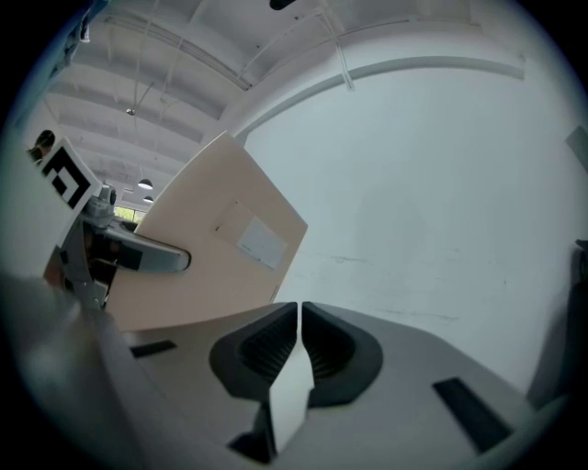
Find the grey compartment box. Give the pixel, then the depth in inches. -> I can't find the grey compartment box in this picture.
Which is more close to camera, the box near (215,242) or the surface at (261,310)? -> The surface at (261,310).
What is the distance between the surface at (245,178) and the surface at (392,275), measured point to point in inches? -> 19 inches.
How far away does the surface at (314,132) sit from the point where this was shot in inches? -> 27 inches.
